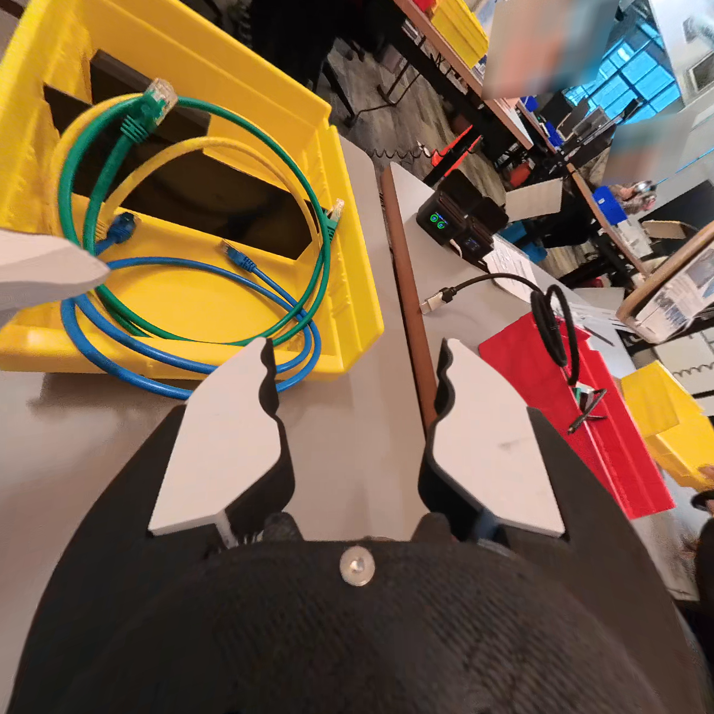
Determine the distance from the spot at <42, 184> to the spot at <212, 82>. (in centimeters)

19.9 cm.

Is it the spot at <586, 103> or the spot at <649, 458> that's farther from the camera?

The spot at <586, 103>.

depth from camera for the spot at <328, 370>
(in centimeters)

24.5 cm.

camera to the spot at <390, 208> distance pls
(in centimeters)

53.6 cm.

Estimate depth: the spot at <42, 184>. (in centimeters)

17.5 cm.

